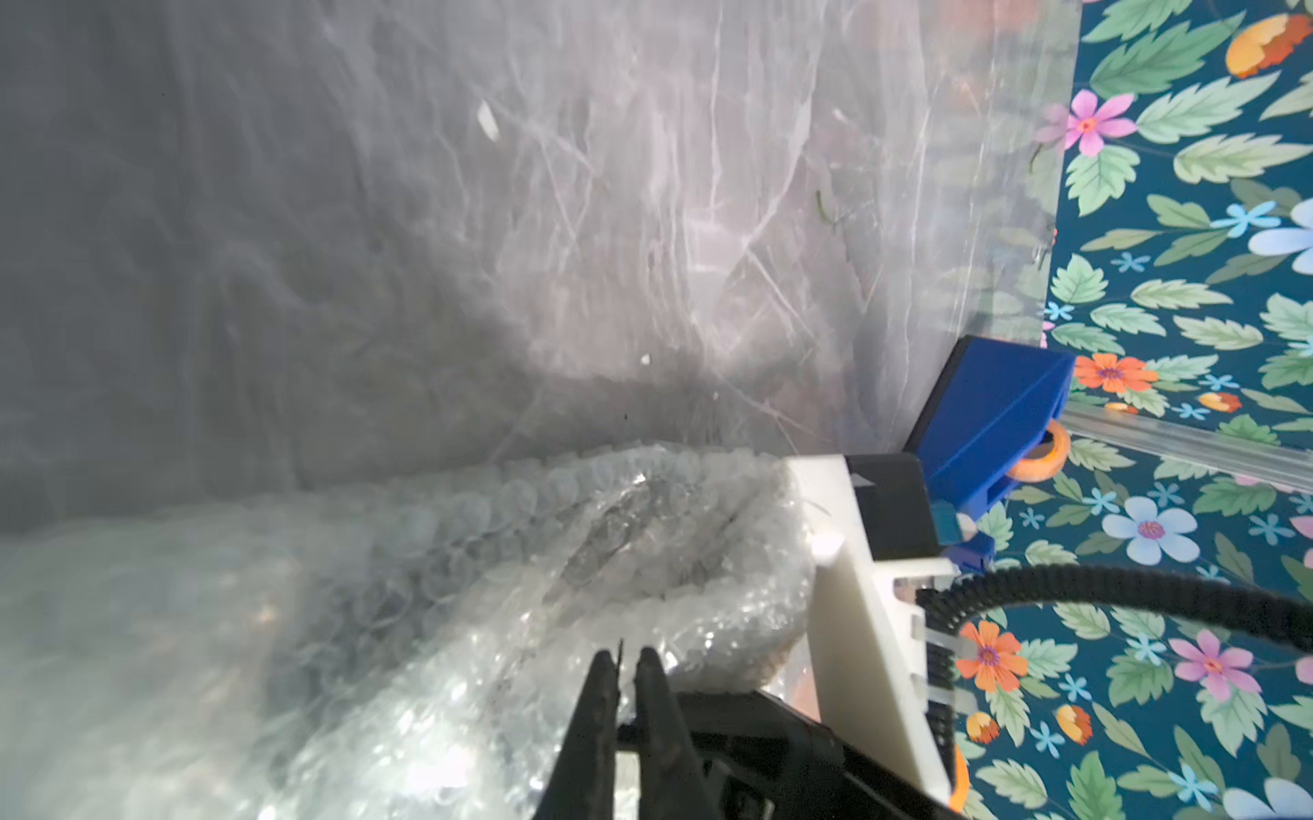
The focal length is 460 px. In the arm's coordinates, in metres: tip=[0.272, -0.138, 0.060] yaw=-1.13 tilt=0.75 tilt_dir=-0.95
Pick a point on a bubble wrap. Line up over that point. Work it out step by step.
Bubble wrap: pixel (325, 653)
Spot straight below the gripper: (563, 590)
Offset right in the image ≈ -0.048 m
Offset up in the image ≈ 0.005 m (measured parallel to the ground, though from here the point appears below the landing spot)
Image right, in the arm's axes = (cos(yaw), sin(yaw)) = (cos(-1.13), sin(-1.13)) = (0.427, -0.904)
Image up, in the arm's axes = (-sin(yaw), cos(yaw)) = (0.904, 0.427)
Move = offset right · image right + offset up · image up = -0.048 · (0.427, -0.904) + 0.005 · (0.904, 0.427) = (-0.016, 0.046) m
Goal = tip + move = (0.272, -0.138) + (-0.016, 0.046) = (0.256, -0.092) m
Distance to move = √((-0.016)² + 0.046²) = 0.049 m
Lined up before moving (within 0.02 m)? 0.049 ≥ 0.02, so no
